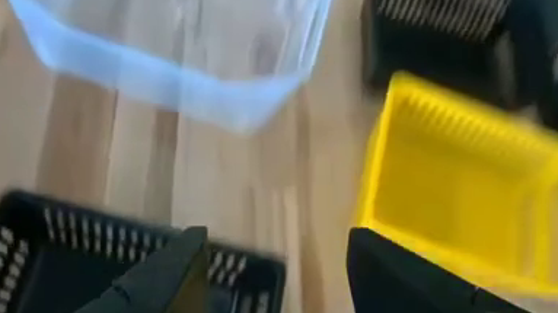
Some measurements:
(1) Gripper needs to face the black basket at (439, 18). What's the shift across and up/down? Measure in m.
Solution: right by 0.165 m and up by 0.039 m
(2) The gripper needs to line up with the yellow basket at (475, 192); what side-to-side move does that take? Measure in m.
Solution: right by 0.174 m
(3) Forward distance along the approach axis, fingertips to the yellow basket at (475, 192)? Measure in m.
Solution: approximately 0.250 m
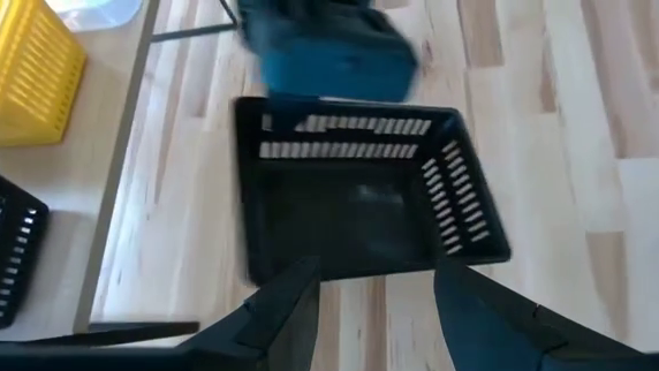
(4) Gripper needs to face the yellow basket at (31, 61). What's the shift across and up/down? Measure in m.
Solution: left by 0.245 m and up by 0.066 m
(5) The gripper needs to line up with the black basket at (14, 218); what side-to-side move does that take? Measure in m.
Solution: left by 0.237 m
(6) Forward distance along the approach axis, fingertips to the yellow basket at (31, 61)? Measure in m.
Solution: approximately 0.195 m
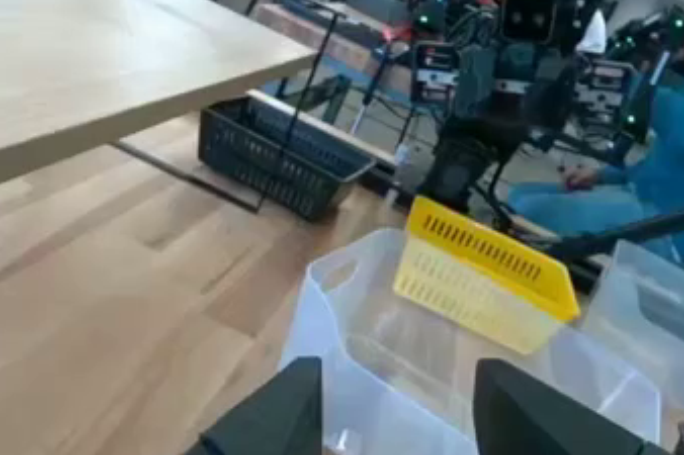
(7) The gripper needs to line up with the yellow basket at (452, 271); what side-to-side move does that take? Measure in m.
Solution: right by 0.070 m
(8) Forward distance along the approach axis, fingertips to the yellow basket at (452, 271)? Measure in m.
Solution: approximately 0.400 m
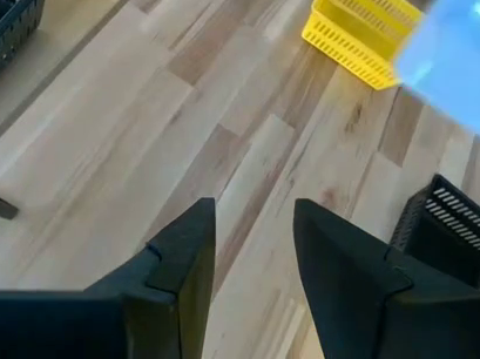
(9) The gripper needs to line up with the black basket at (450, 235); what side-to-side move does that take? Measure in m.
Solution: right by 0.263 m
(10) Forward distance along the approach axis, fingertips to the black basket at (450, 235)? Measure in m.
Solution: approximately 0.305 m
